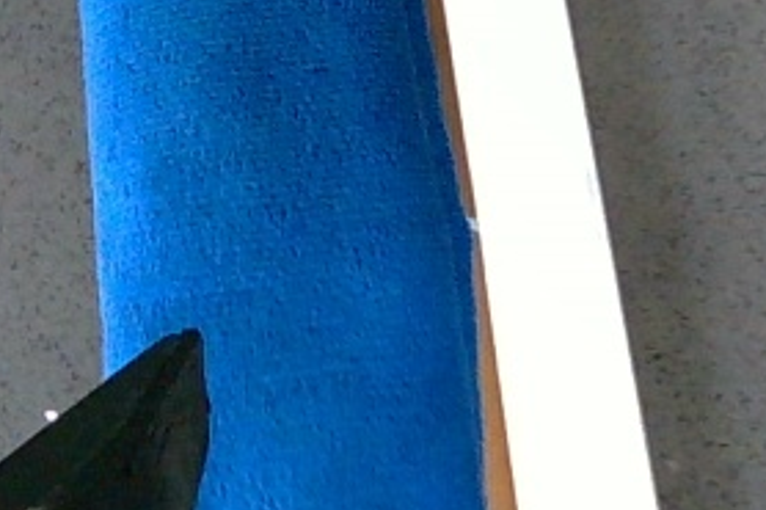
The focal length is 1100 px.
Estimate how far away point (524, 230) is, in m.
0.395
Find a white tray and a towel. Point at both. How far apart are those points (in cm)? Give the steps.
White tray: pixel (557, 271), depth: about 39.0 cm
Towel: pixel (252, 213), depth: about 24.3 cm
Difference in the image plane: about 7.6 cm
Depth difference = 39.0 - 24.3 = 14.7 cm
Straight-line distance = sqrt(difference in the image plane^2 + depth difference^2) = sqrt(7.6^2 + 14.7^2) = 16.5 cm
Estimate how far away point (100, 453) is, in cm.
8.0
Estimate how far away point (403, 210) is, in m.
0.246
